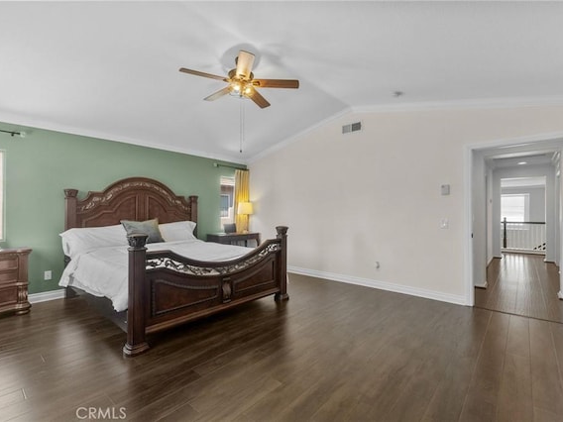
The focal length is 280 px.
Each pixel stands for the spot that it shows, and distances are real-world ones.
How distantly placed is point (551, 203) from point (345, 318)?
6368 millimetres

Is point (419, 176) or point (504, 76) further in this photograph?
point (419, 176)

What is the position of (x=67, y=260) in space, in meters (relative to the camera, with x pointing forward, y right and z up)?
(4.01, -3.02, -0.69)

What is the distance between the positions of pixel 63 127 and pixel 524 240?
36.5ft

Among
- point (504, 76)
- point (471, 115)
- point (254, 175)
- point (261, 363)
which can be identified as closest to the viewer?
point (261, 363)

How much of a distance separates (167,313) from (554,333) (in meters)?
3.85

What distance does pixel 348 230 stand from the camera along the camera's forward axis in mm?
4878

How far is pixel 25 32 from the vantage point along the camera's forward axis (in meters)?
2.46

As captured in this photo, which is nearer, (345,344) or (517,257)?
(345,344)

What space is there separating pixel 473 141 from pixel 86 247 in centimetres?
533

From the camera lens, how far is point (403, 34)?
2362mm

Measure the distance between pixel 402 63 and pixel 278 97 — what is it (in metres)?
1.80

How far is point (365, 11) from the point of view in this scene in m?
2.15

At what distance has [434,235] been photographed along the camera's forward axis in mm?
3964

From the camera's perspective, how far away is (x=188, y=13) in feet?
8.05

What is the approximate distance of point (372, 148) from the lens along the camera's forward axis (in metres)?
4.56

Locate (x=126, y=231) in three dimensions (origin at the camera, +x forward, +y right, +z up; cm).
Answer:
(426, -233, -31)

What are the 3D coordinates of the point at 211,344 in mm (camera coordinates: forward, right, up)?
(2618, -649, -1242)

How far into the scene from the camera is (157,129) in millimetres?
4589

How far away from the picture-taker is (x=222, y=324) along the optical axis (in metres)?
3.08

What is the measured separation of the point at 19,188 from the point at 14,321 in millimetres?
1683

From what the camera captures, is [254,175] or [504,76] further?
[254,175]

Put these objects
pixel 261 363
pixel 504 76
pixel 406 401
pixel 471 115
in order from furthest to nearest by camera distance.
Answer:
pixel 471 115, pixel 504 76, pixel 261 363, pixel 406 401
